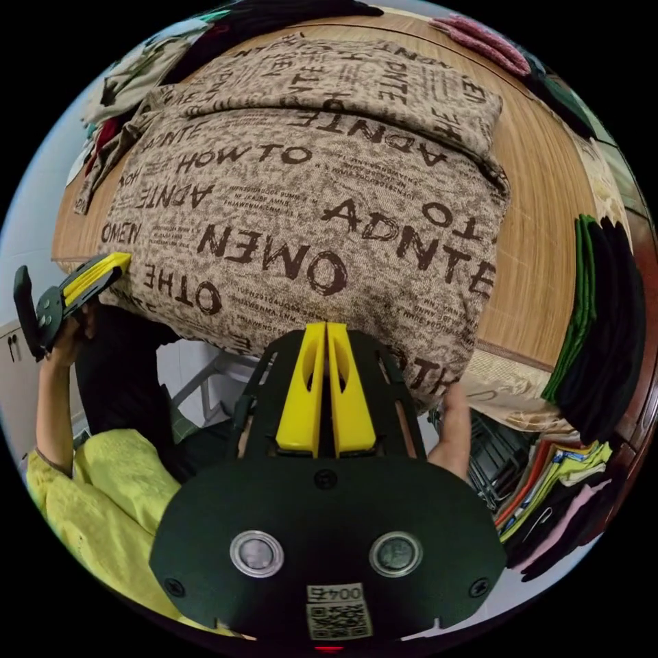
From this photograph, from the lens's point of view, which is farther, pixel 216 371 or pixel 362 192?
pixel 216 371

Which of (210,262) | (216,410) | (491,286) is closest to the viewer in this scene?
(491,286)

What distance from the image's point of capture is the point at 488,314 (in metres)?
0.173

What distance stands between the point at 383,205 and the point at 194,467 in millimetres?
462

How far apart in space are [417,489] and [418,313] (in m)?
0.157

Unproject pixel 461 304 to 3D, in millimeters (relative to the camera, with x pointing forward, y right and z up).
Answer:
(160, 132, 28)

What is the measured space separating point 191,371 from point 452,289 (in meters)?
1.266

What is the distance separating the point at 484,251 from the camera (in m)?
0.138

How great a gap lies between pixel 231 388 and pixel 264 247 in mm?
905

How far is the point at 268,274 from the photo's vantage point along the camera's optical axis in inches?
7.09

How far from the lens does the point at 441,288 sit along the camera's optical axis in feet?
0.536

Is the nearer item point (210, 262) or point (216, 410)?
point (210, 262)

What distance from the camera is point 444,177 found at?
14.1 centimetres

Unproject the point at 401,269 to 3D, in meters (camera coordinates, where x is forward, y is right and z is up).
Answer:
(0.168, 0.070, 0.060)

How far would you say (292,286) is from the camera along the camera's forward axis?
0.590 ft

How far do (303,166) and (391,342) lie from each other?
20.4 cm

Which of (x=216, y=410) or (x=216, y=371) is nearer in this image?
(x=216, y=371)

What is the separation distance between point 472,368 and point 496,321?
0.064 metres

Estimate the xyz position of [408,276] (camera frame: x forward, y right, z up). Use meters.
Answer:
(0.168, 0.078, 0.054)

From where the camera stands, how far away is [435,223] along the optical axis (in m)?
0.154

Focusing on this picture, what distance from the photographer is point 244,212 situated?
0.555ft

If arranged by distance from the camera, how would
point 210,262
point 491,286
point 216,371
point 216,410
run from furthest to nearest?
point 216,410 > point 216,371 > point 210,262 > point 491,286

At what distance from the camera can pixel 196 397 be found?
2.870 feet
